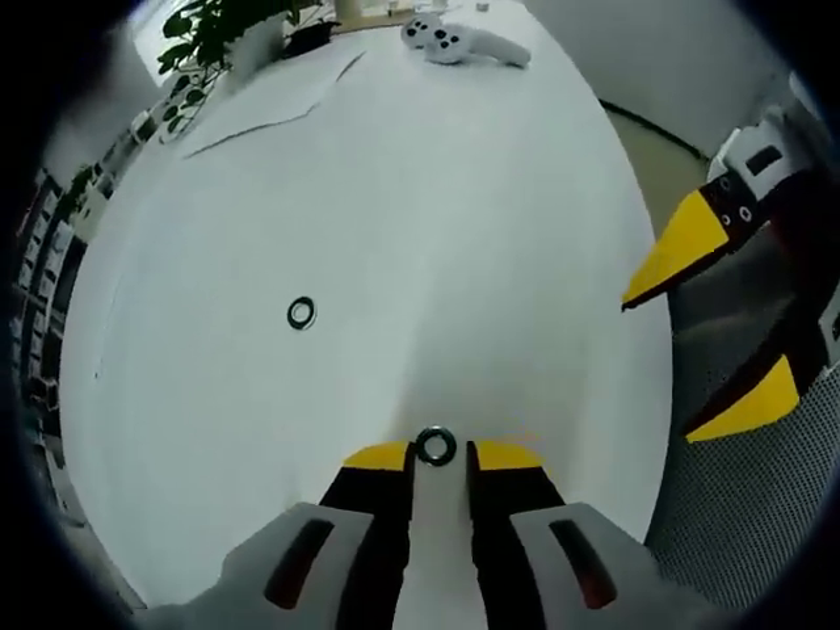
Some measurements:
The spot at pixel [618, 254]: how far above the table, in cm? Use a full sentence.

The spot at pixel [618, 254] is 0.0 centimetres above the table.

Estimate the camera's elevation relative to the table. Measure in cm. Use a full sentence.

The camera is 13.5 centimetres above the table.

